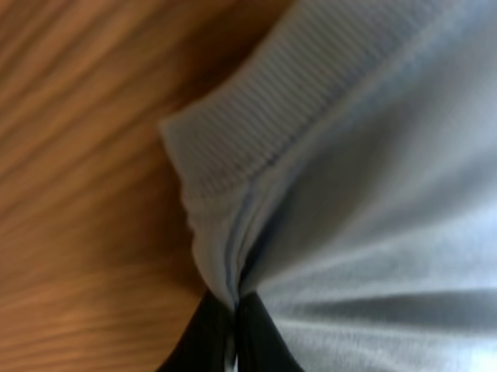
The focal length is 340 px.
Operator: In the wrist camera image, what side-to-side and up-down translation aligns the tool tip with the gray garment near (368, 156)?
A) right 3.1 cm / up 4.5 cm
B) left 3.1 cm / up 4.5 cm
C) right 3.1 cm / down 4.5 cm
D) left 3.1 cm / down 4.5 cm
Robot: A) right 3.1 cm / up 4.5 cm
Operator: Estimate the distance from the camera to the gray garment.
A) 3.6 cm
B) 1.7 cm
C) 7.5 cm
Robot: C) 7.5 cm
